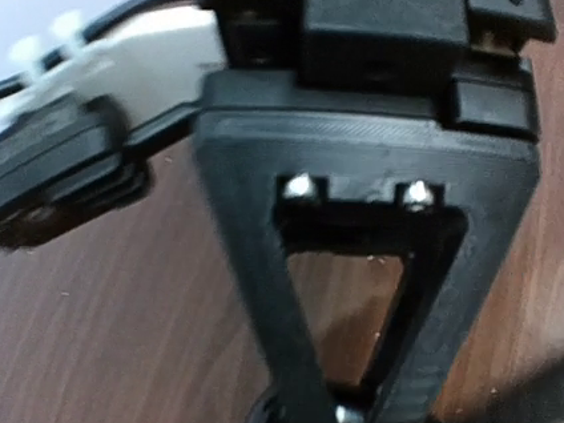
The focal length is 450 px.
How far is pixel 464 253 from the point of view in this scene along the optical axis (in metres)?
0.080

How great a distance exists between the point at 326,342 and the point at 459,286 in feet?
0.555

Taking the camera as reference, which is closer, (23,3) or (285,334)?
(285,334)

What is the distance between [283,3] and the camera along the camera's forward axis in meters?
0.067

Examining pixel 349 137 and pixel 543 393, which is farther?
pixel 543 393

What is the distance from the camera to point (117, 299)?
1.071 ft

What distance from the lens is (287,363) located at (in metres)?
0.084

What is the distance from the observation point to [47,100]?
10.2 cm

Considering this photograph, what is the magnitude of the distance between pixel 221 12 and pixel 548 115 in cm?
26.4

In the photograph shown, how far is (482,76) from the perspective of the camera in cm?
7.4

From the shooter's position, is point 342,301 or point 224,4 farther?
point 342,301

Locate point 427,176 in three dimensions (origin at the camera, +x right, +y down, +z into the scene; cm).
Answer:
(2.6, -0.7, 7.8)

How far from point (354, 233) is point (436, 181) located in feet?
0.076

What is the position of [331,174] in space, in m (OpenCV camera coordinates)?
(0.009, -0.007, 0.079)

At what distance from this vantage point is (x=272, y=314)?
0.083 metres

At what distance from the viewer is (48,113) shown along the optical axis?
101 mm

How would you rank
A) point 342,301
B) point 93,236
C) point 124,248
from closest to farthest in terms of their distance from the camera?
point 342,301
point 124,248
point 93,236

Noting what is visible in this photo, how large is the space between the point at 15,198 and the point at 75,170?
1.7cm

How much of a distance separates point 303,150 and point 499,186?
37 millimetres

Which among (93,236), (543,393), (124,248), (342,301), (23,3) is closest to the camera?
(543,393)

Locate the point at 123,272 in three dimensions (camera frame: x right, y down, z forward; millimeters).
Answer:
(-127, 46, 339)

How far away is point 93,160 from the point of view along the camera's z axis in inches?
3.94

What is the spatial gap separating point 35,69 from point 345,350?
20.0 cm
